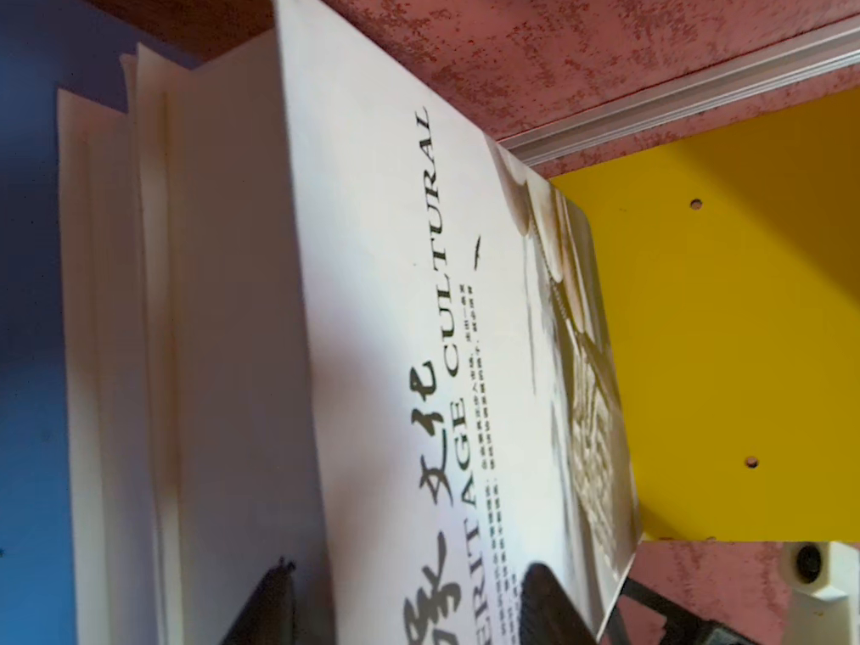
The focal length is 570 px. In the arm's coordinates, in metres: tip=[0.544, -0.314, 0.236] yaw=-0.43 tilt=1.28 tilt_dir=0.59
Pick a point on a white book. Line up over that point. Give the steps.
White book: at (378, 425)
Where the gripper would land: (375, 595)
Offset right in the picture ~ -0.003 m
Offset up in the picture ~ 0.026 m
Picture right, in the arm's axes = (cos(yaw), sin(yaw)) = (cos(-0.43), sin(-0.43)) = (0.909, -0.417)
Picture up, in the arm's axes = (-sin(yaw), cos(yaw)) = (0.417, 0.909)
Move = offset right * picture right + offset up * picture up = -0.003 * (0.909, -0.417) + 0.026 * (0.417, 0.909) = (0.008, 0.025) m
New position = tip + move = (0.544, -0.314) + (0.008, 0.025) = (0.552, -0.289) m
Distance to move = sqrt(0.008**2 + 0.025**2) = 0.026 m
Lined up to begin with (within 0.02 m)? 0.026 >= 0.02, so no
